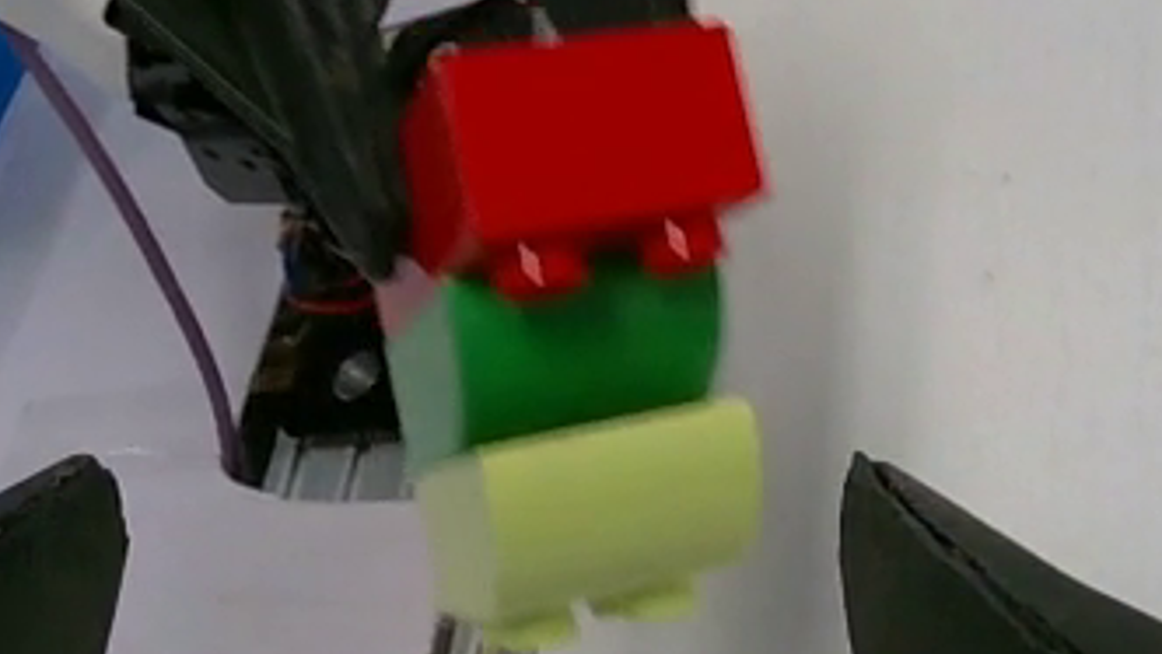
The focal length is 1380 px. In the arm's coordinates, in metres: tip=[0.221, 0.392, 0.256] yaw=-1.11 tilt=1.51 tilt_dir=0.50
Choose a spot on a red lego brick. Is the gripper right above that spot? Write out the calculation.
Red lego brick: pixel (551, 155)
Where the gripper would land: (482, 487)
Error right in the picture ≈ 0.022 m
Error up in the picture ≈ 0.019 m
Picture right, in the arm's axes = (cos(yaw), sin(yaw)) = (cos(-1.11), sin(-1.11)) = (0.445, -0.896)
Picture up, in the arm's axes = (-sin(yaw), cos(yaw)) = (0.896, 0.445)
Move = error right × picture right + error up × picture up = 0.022 × (0.445, -0.896) + 0.019 × (0.896, 0.445) = (0.027, -0.011) m
New position = tip + move = (0.221, 0.392) + (0.027, -0.011) = (0.248, 0.381) m
Distance to move = √(0.027² + (-0.011)²) = 0.029 m
Lined up (within 0.02 m)? 0.029 ≥ 0.02, so no
